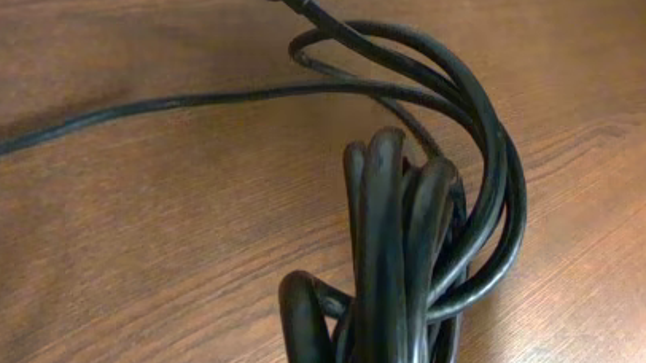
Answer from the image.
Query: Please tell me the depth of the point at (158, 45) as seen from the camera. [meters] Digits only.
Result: 0.264
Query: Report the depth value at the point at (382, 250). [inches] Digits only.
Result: 2.7
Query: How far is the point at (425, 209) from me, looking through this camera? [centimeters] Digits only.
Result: 7.8
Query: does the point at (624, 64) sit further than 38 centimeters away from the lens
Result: yes
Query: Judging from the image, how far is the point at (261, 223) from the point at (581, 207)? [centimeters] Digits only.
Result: 29.6
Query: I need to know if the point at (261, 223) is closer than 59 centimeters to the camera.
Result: yes
